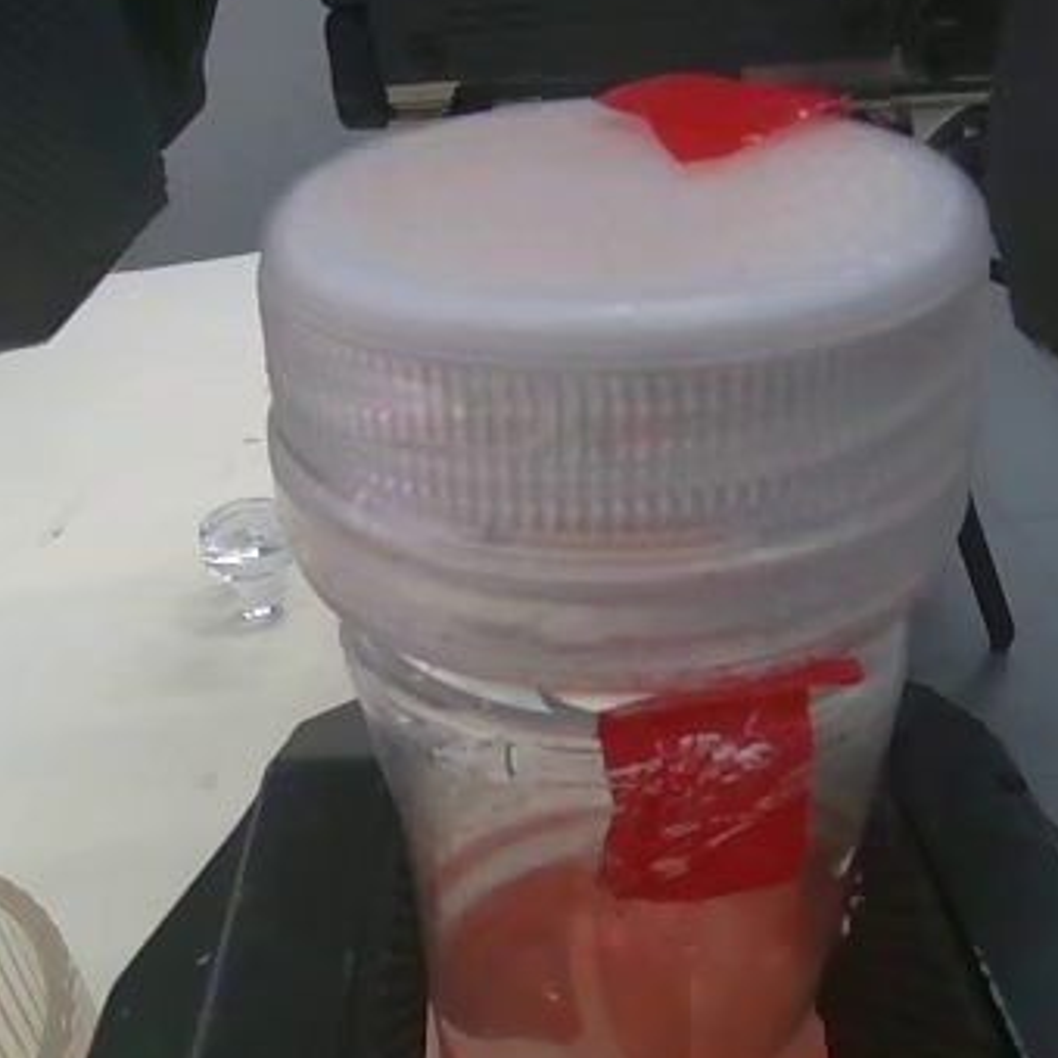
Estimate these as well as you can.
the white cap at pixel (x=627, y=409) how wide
About 3.2 cm.

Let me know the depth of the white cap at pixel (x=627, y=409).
About 5.0 cm.

